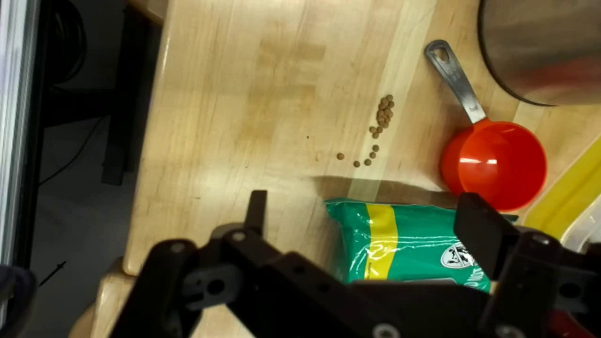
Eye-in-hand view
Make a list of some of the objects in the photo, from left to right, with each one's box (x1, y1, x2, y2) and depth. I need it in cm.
1. green packet: [325, 199, 491, 292]; 26.9 cm
2. red measuring cup: [424, 40, 547, 211]; 30.0 cm
3. metal pot: [478, 0, 601, 105]; 25.2 cm

